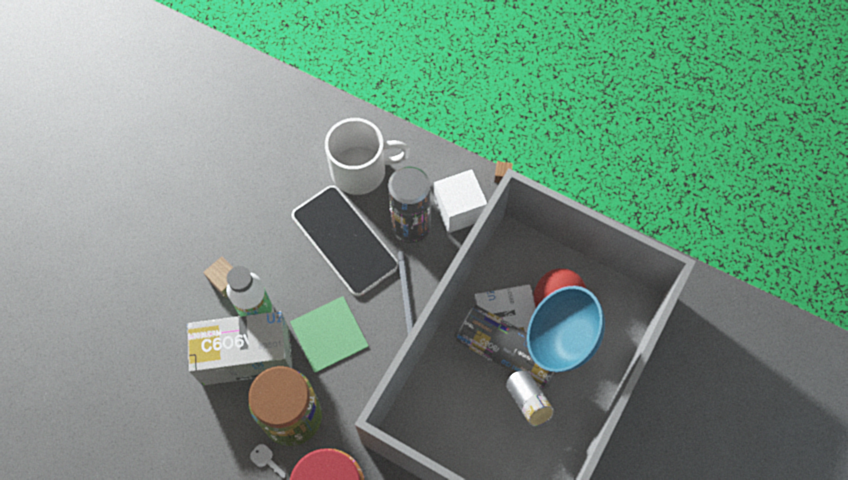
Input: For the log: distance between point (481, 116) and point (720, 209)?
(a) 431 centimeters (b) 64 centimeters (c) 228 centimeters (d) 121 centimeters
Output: (b)
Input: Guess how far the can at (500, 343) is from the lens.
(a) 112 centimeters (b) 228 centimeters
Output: (a)
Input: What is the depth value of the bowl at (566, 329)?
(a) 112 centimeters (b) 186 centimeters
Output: (a)
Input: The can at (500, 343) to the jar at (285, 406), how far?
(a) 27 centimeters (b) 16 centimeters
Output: (a)
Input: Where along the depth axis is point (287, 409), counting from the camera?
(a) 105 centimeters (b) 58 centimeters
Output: (a)
